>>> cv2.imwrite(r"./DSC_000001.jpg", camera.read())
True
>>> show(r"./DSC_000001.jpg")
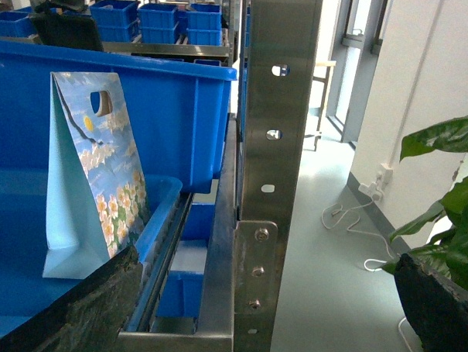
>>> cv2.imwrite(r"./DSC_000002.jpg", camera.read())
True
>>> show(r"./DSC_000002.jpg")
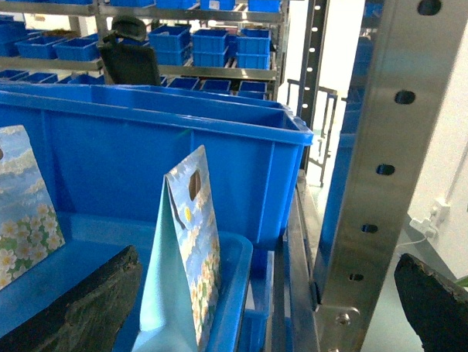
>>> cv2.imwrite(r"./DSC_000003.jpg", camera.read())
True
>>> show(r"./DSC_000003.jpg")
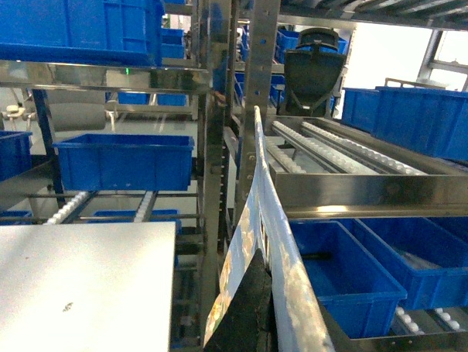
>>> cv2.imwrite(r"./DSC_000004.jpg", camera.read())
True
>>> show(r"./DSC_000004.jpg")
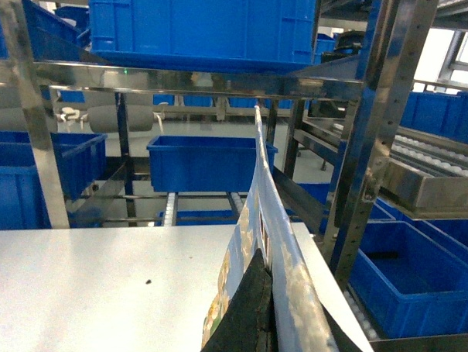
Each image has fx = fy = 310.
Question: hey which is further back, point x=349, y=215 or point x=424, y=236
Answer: point x=424, y=236

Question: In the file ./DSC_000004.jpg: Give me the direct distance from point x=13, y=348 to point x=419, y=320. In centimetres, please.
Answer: 95.5 centimeters

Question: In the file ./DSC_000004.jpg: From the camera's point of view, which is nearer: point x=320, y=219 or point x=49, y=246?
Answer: point x=49, y=246

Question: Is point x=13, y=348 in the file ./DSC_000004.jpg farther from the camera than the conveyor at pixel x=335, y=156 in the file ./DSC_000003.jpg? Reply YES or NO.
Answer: NO

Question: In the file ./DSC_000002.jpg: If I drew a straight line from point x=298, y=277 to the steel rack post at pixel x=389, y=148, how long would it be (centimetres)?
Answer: 17.9 centimeters

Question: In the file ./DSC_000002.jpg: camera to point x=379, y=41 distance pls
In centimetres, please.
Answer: 18.9 centimeters

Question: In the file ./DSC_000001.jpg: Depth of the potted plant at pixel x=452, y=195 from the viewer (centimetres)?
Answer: 80.3 centimeters

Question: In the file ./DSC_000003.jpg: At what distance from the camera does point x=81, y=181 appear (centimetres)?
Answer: 108.4 centimeters

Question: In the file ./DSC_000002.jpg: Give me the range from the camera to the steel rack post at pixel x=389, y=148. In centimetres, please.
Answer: 20.9 centimeters

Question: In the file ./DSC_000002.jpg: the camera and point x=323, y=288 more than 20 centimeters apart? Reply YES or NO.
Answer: YES

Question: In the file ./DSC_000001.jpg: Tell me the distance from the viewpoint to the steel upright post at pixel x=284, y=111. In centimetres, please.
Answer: 23.6 centimeters

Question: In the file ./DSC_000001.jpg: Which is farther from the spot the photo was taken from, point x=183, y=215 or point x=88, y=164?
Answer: point x=183, y=215

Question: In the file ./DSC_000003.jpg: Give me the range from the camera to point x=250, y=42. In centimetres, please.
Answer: 60.1 centimeters

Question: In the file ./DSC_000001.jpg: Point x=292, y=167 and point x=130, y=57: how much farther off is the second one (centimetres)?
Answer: 10.3 centimeters

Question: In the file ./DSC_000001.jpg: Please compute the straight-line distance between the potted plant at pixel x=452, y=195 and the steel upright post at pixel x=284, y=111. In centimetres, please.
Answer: 78.8 centimeters

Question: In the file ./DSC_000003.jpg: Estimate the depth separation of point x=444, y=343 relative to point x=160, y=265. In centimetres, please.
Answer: 31.1 centimeters

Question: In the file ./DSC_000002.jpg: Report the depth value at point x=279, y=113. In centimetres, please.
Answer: 71.8 centimeters

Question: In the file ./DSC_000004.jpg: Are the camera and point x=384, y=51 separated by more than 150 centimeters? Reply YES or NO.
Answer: NO

